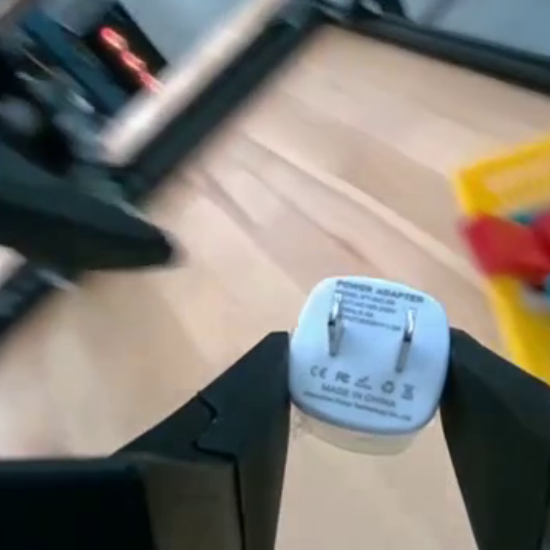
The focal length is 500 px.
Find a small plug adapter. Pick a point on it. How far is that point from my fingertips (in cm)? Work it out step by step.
Where the fingertips would meet: at (370, 354), depth: about 10.9 cm
Small plug adapter: at (370, 353), depth: about 9.5 cm
Forward = object depth - fingertip depth = 9.5 - 10.9 = -1.4 cm
Right of the fingertips: about -0.1 cm
Down from the fingertips: about -0.3 cm
Straight-line distance = sqrt(forward^2 + right^2 + down^2) = sqrt((-1.4)^2 + (-0.1)^2 + (-0.3)^2) = 1.4 cm
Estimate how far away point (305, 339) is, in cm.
9.7
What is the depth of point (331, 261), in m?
0.401
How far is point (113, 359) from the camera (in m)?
0.455
